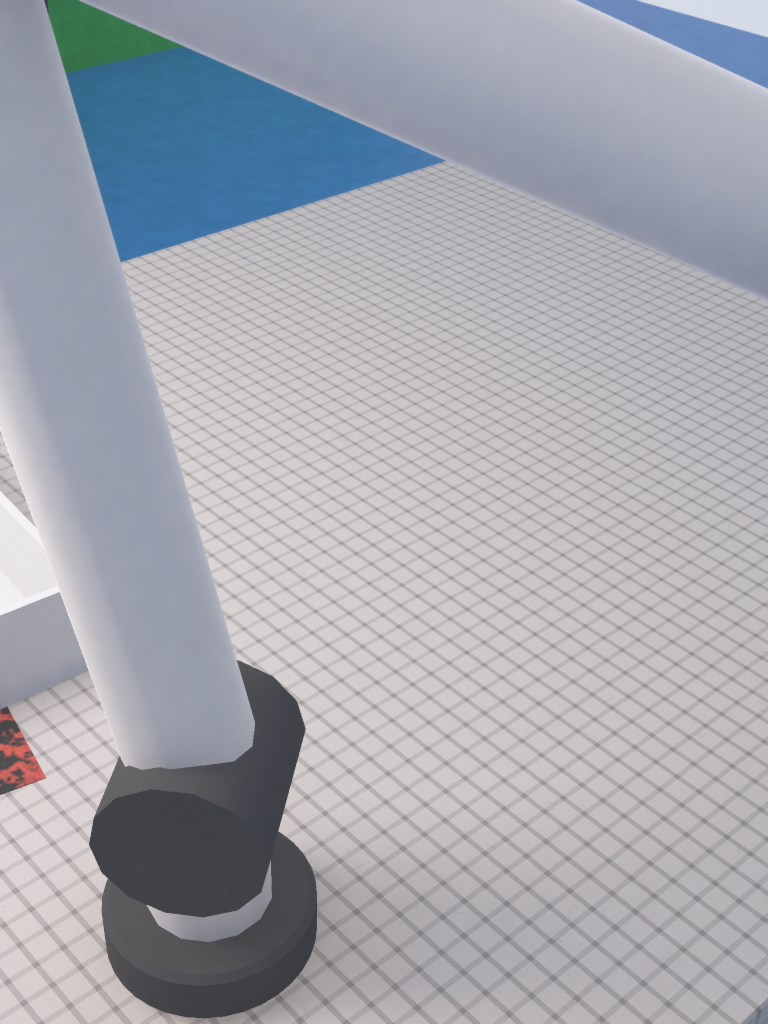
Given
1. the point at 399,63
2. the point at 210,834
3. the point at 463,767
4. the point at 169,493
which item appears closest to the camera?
the point at 399,63

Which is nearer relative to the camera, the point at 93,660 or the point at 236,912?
the point at 93,660

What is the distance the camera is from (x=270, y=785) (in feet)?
2.276

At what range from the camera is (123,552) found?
604 mm

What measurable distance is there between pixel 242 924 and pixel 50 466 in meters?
0.294

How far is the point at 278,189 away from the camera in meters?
3.823

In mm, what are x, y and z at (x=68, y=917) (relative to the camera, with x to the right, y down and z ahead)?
(-178, 229, 794)

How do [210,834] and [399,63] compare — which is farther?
[210,834]

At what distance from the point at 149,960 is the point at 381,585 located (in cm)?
38.8

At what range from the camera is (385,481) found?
3.840ft

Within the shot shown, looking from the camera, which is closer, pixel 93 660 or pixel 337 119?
pixel 93 660

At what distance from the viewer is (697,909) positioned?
0.811 m

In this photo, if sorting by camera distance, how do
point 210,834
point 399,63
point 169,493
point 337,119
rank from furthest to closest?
1. point 337,119
2. point 210,834
3. point 169,493
4. point 399,63

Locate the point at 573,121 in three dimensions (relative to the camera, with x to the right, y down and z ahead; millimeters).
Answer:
(65, -134, 482)

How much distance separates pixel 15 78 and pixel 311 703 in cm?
53.3

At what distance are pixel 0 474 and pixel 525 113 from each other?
30.79 inches

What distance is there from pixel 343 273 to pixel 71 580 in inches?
36.71

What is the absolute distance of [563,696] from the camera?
958 mm

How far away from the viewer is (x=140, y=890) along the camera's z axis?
27.62 inches

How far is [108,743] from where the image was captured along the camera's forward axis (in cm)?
90.9

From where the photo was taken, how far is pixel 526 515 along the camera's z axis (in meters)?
1.135

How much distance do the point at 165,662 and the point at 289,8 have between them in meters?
0.298

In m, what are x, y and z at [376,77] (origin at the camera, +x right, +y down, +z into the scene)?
(-0.003, -0.148, 0.480)
